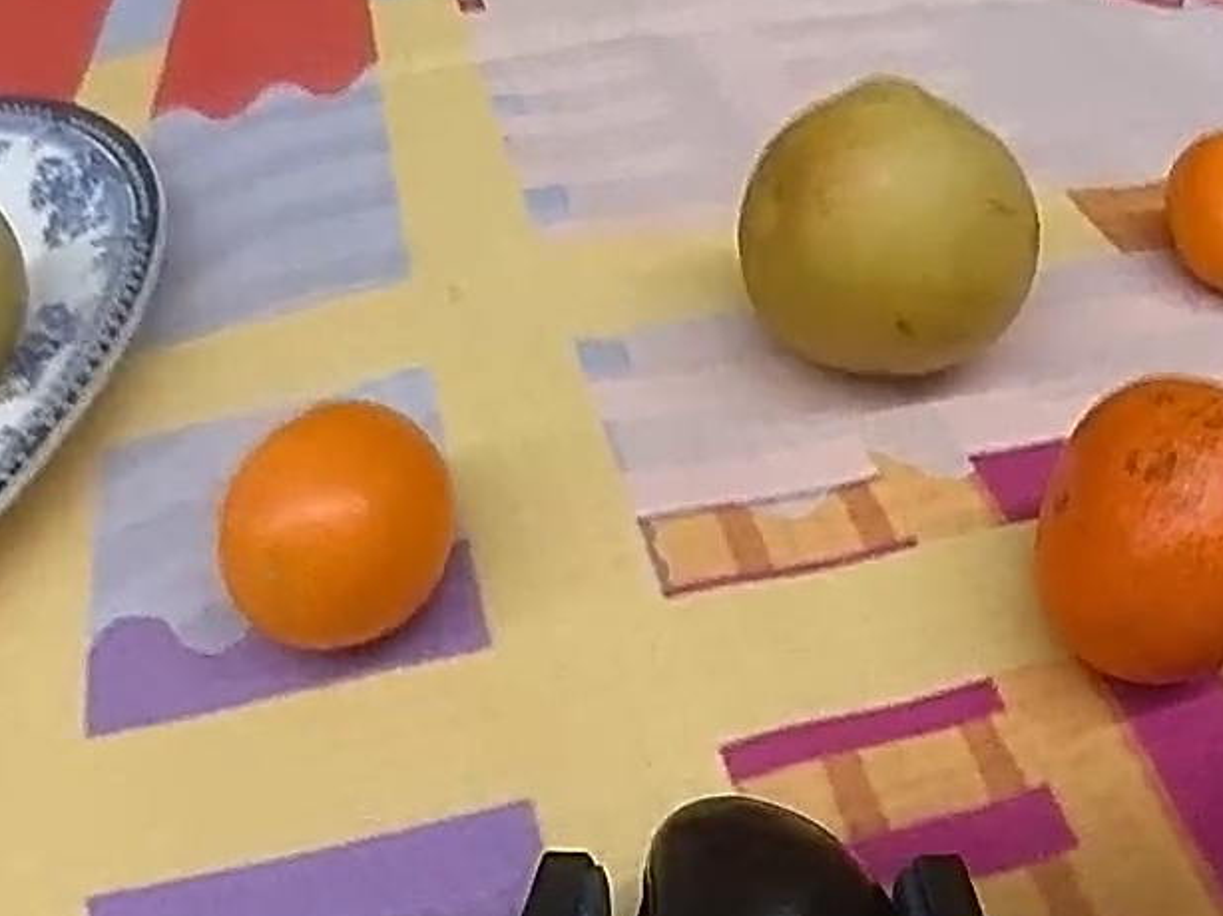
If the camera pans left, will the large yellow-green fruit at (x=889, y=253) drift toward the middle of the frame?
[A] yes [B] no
B
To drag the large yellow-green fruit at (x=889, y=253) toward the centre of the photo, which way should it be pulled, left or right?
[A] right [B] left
B
